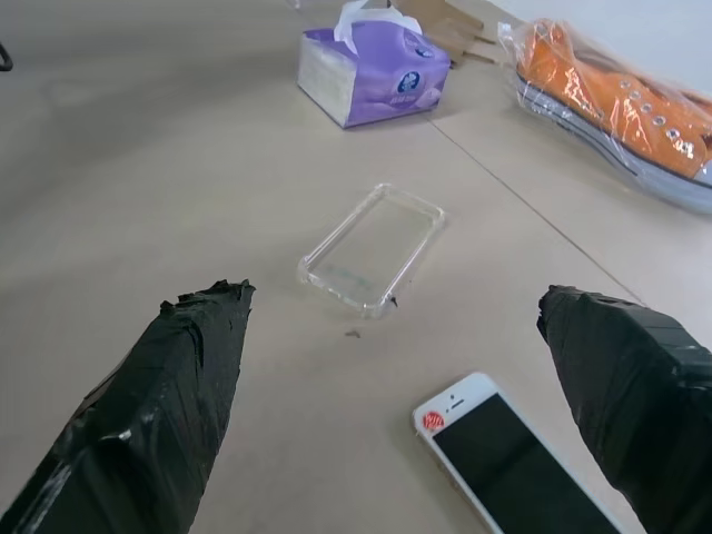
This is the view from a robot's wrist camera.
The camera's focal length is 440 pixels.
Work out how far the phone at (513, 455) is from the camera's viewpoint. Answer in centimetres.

That's 22.0 centimetres.

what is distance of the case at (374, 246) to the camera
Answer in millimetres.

Approximately 311 millimetres.

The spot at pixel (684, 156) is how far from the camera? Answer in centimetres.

Its depth is about 38.3 centimetres.

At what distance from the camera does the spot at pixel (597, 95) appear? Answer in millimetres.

416 millimetres.

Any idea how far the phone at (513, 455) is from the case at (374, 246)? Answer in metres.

Approximately 0.157 metres.

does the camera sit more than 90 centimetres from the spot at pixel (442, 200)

No.

